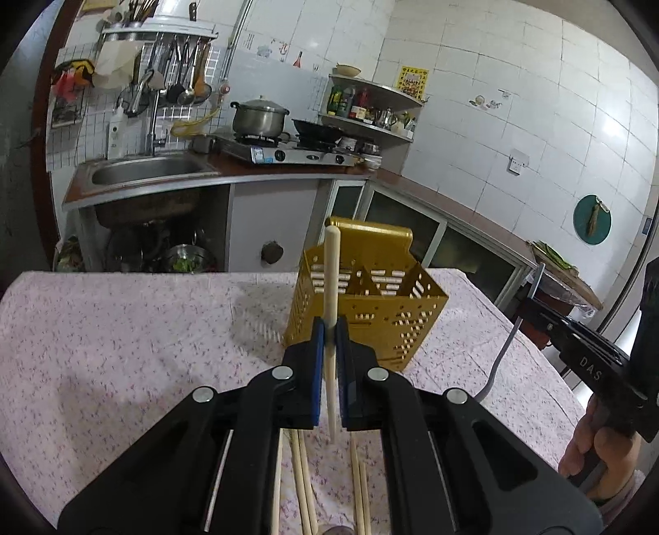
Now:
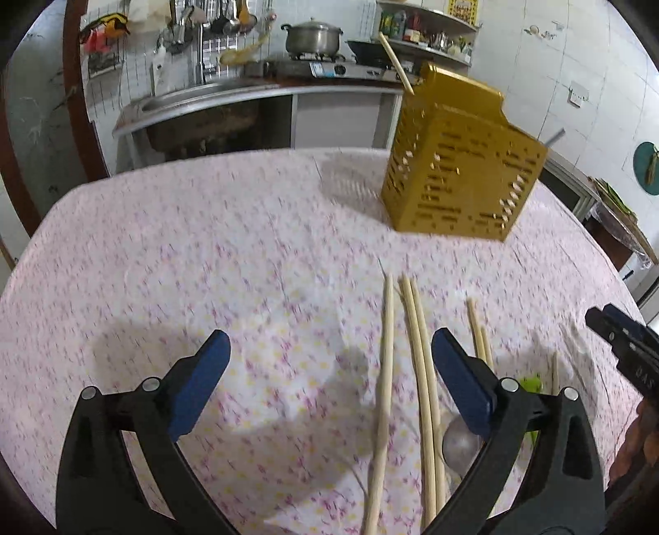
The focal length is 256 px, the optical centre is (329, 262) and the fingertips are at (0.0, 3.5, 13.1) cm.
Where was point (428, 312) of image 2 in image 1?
[311, 453]
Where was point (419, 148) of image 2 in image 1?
[308, 314]
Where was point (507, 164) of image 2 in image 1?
[398, 323]
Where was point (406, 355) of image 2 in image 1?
[290, 487]
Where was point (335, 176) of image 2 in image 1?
[246, 316]
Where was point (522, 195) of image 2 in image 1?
[418, 337]
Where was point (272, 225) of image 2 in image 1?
[188, 375]
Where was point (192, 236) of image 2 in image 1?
[127, 377]
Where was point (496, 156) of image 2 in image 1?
[385, 321]
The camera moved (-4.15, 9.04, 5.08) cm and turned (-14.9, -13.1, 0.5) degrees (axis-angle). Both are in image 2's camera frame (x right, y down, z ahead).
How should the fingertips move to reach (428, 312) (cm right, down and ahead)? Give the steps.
Match in image 1: (311, 453)
Lens distortion: too large to triangulate
Estimated depth ≈ 18.1 cm
Right of the camera ≈ 7.5 cm
Down from the camera ≈ 3.8 cm
Offset = (right, down, depth) − fingertips = (7.5, 3.8, 18.1) − (0.0, 3.5, 13.1) = (7.5, 0.3, 5.0) cm
Is that point where the fingertips would close? no
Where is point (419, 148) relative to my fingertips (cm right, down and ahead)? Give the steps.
Match in image 1: (308, 314)
Lens distortion: too large to triangulate
Estimated depth ≈ 18.5 cm
Right of the camera ≈ 7.4 cm
Down from the camera ≈ -9.3 cm
Offset = (right, down, depth) − fingertips = (7.4, -9.3, 18.5) − (0.0, 3.5, 13.1) = (7.4, -12.8, 5.4) cm
Is that point where the fingertips would close? no
